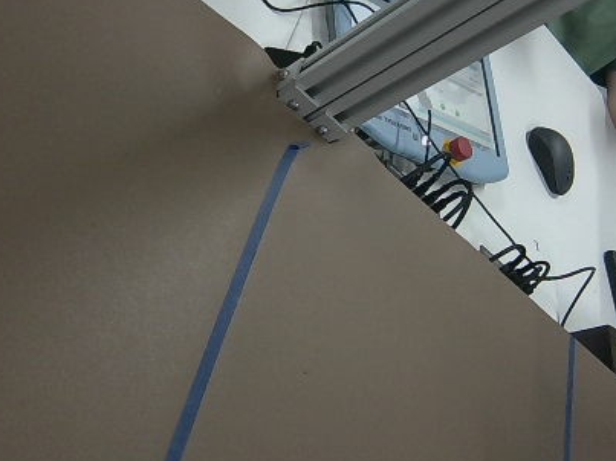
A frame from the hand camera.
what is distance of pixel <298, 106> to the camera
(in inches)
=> 21.8 inches
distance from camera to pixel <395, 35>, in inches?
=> 18.9 inches
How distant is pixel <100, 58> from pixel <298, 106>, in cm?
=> 16.0 centimetres
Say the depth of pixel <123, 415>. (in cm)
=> 39.9 centimetres
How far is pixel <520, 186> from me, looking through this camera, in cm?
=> 100.2 centimetres
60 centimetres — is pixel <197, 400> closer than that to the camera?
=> Yes
